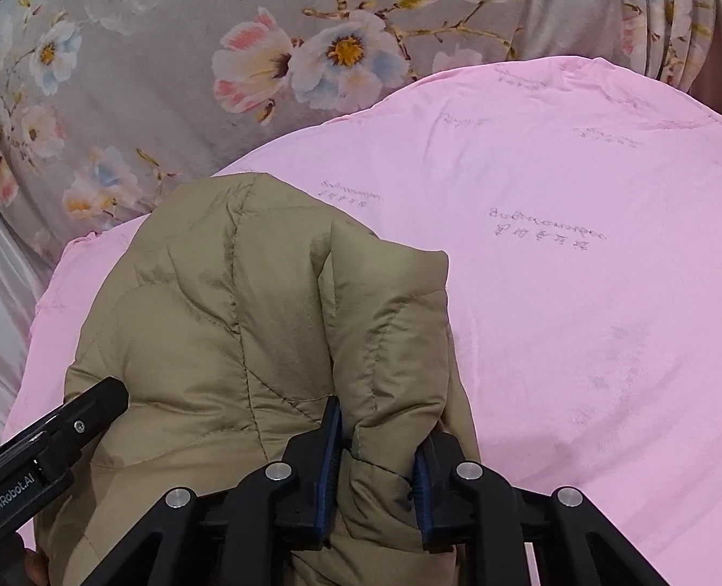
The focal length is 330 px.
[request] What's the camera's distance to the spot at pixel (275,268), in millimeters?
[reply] 129 mm
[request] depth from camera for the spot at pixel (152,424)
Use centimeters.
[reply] 11.2 cm
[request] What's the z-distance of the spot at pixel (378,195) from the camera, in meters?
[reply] 0.346 m
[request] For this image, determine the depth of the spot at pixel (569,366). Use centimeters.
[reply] 14.5 cm
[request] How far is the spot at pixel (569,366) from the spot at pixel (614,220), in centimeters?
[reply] 14.7 cm
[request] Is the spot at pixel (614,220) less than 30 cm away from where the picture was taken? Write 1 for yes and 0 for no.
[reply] 1
